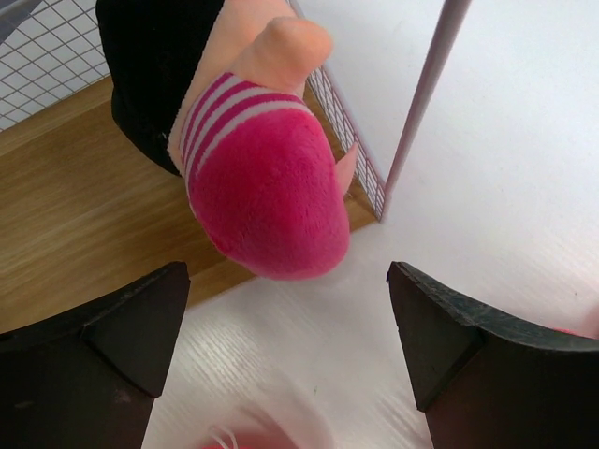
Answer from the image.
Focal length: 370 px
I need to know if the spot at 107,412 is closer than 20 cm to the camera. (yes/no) yes
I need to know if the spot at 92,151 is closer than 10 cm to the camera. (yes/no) no
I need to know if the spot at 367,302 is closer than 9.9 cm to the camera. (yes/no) no
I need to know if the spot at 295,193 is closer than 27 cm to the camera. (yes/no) yes
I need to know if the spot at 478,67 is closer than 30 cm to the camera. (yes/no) yes
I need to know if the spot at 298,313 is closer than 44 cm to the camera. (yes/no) yes
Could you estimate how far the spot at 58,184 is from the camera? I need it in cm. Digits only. 26.5
